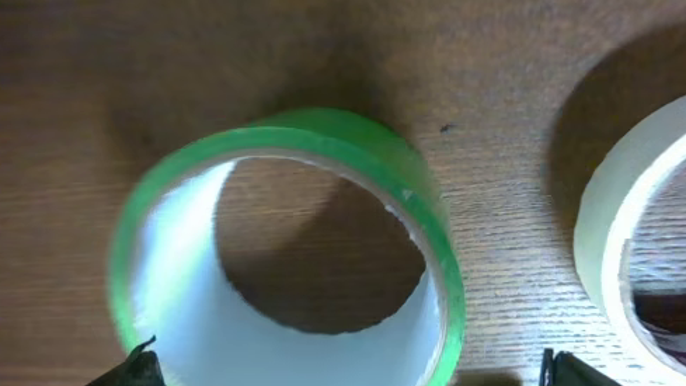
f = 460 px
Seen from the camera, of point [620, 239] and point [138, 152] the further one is point [138, 152].
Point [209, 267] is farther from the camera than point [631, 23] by 31 millimeters.
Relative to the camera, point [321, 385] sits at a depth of 143 millimeters.
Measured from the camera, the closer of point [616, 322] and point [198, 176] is point [198, 176].
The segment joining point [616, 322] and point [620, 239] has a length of 26 millimeters.
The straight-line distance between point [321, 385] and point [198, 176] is 79 millimeters.
